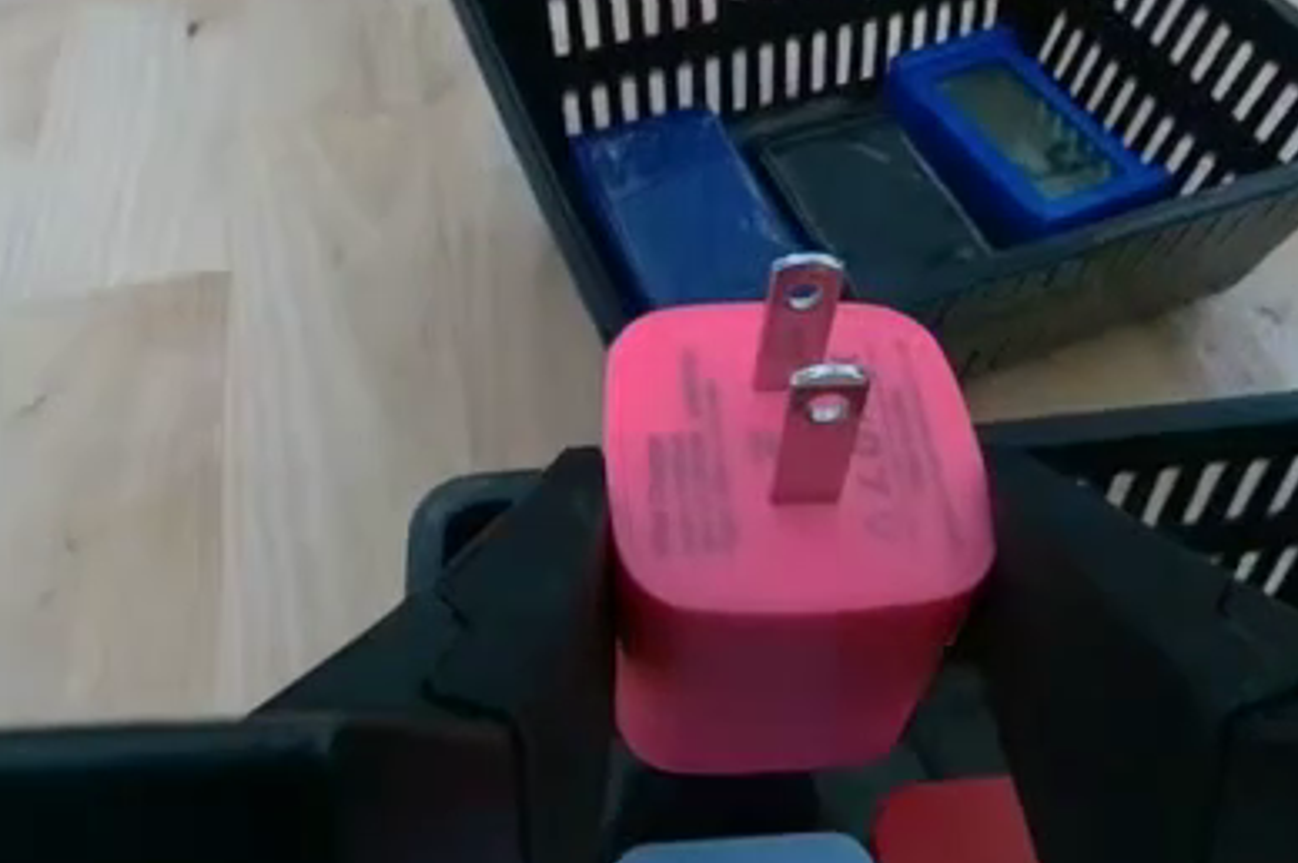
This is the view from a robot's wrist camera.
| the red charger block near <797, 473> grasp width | 0.032 meters. |
